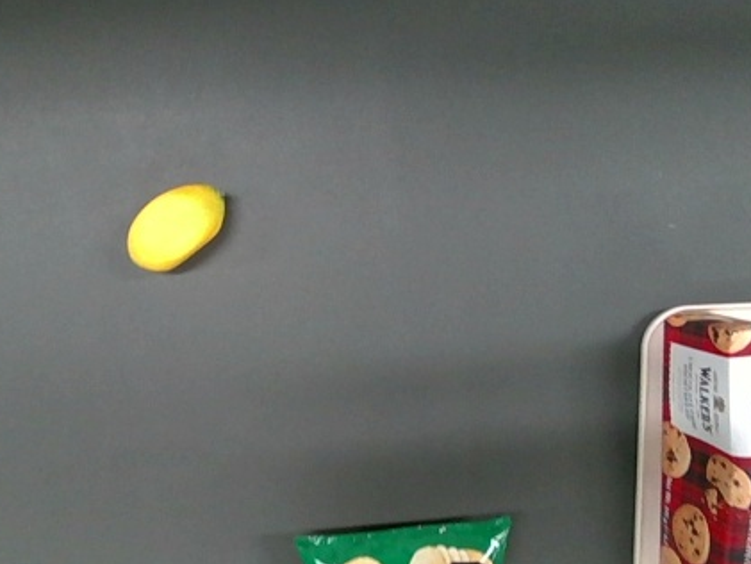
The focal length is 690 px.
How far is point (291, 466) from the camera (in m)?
0.590
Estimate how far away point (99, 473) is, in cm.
59.4
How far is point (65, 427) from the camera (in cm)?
58.7
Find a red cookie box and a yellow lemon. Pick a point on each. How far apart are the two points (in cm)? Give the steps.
Red cookie box: pixel (719, 470), depth ≈ 49.7 cm
Yellow lemon: pixel (175, 227), depth ≈ 51.7 cm
Gap across the image ≈ 43.4 cm
Depth gap = 51.7 − 49.7 = 2.0 cm
Total distance = √(gap across the image² + depth gap²) = √(43.4² + 2.0²) = 43.4 cm
